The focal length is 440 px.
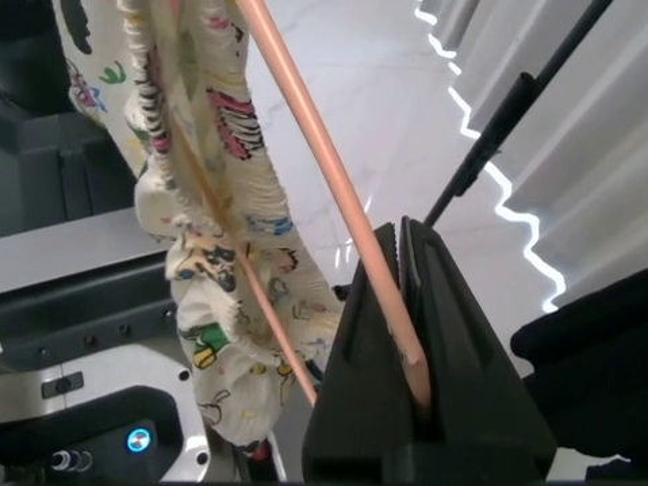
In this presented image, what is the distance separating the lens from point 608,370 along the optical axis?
543mm

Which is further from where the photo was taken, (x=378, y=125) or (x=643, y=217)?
(x=378, y=125)

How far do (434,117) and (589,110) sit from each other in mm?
563

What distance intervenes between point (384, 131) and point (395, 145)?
2.68 inches

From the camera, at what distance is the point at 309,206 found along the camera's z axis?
1355mm

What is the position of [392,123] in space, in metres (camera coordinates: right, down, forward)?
(0.256, -0.437, 1.600)

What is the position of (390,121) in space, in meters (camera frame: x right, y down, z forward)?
(0.247, -0.449, 1.607)

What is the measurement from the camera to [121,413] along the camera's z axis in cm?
33.8

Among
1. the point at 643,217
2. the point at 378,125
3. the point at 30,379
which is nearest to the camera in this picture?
the point at 30,379

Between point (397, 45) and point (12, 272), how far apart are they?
1.764m

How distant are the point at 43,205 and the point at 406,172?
49.16 inches

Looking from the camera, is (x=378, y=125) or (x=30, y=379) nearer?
(x=30, y=379)

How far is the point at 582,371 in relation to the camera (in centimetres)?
59.4

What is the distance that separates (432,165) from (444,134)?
162mm

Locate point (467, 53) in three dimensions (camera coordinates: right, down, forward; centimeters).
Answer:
(57.1, -75.4, 169.8)

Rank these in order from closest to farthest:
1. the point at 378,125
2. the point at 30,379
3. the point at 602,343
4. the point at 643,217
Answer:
the point at 30,379 → the point at 602,343 → the point at 643,217 → the point at 378,125

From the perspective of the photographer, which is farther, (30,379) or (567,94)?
(567,94)

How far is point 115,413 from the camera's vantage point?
337 mm

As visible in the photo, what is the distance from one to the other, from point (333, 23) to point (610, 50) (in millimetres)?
1093

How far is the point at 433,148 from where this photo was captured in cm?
156.2

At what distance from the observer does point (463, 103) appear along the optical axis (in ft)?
5.523

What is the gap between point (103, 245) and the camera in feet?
1.224

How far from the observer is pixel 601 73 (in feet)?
3.818
